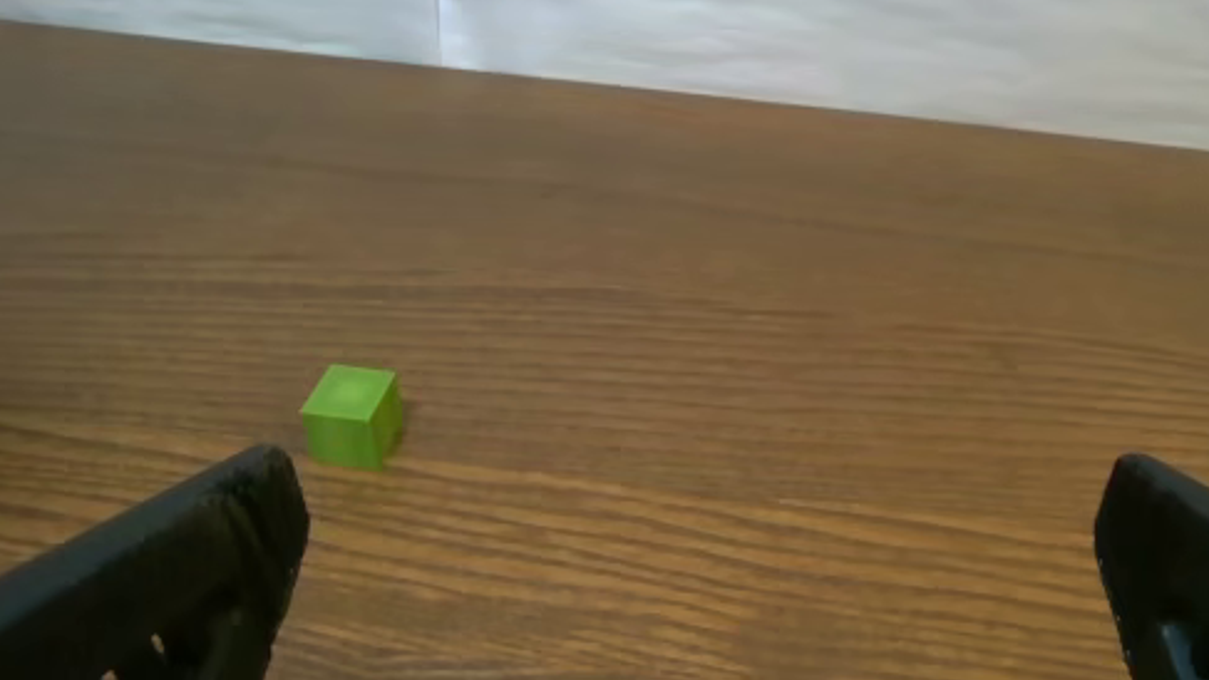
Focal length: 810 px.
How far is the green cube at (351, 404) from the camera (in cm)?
30.1
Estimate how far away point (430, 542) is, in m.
0.28
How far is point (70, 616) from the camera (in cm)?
6.5
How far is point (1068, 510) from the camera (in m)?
0.32
